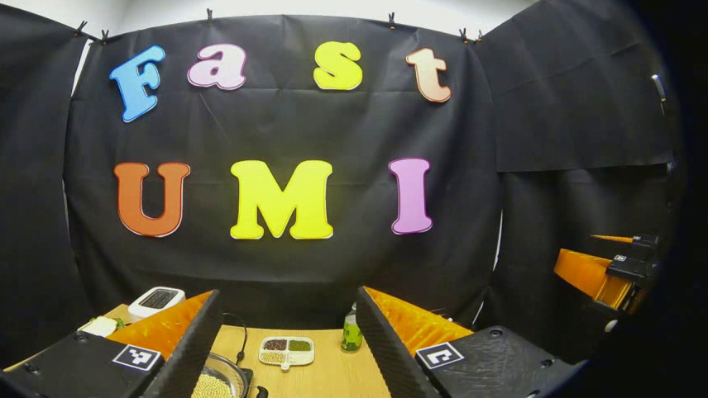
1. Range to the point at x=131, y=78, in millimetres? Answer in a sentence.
In camera coordinates, the point at x=131, y=78 has a depth of 648 millimetres.
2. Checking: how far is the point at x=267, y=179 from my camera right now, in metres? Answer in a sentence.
Looking through the camera, the point at x=267, y=179 is about 0.844 metres away.
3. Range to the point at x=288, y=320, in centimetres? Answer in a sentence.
The z-distance from the camera to the point at x=288, y=320 is 86.7 centimetres.
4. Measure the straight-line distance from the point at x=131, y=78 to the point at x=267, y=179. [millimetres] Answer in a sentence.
The distance of the point at x=131, y=78 from the point at x=267, y=179 is about 750 millimetres.
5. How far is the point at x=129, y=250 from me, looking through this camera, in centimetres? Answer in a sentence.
From the viewpoint of this photo, the point at x=129, y=250 is 69.3 centimetres away.
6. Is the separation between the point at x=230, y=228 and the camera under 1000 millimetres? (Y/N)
Y
